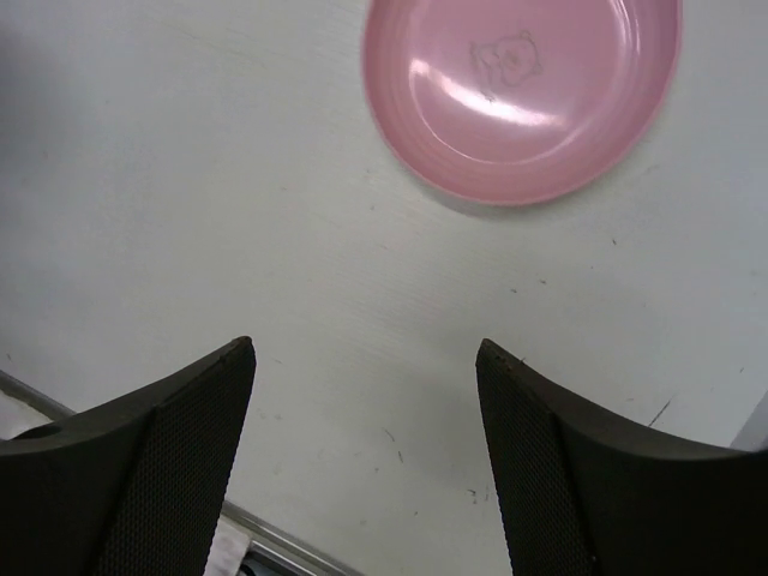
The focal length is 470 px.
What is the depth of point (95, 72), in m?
0.408
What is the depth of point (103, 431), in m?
0.074
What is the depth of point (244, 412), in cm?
13.4
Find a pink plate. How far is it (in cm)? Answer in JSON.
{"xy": [508, 101], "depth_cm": 33.7}
